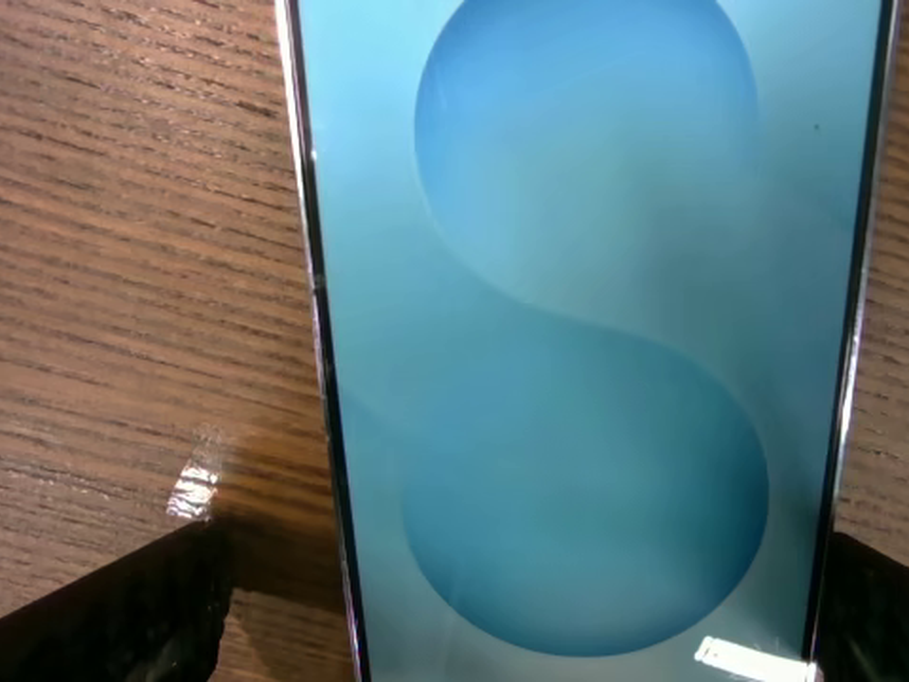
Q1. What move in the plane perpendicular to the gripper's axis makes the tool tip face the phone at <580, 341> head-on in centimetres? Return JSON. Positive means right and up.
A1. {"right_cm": 1, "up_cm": 4}

